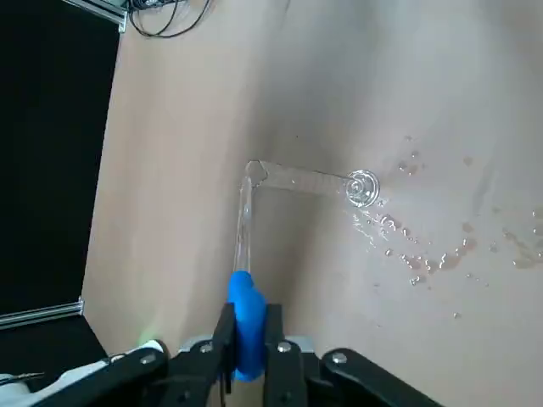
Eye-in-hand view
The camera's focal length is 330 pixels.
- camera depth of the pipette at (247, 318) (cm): 13
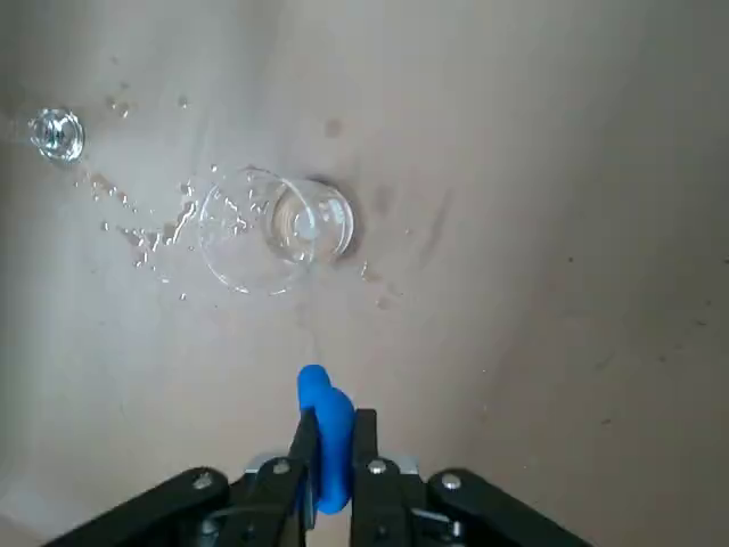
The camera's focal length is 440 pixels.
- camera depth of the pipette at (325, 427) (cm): 13
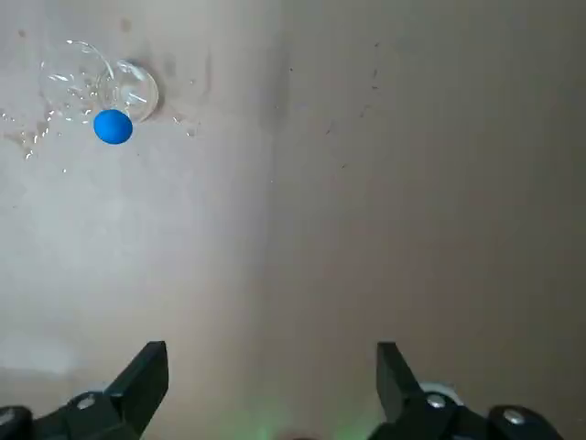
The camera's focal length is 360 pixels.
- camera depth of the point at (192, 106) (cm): 53
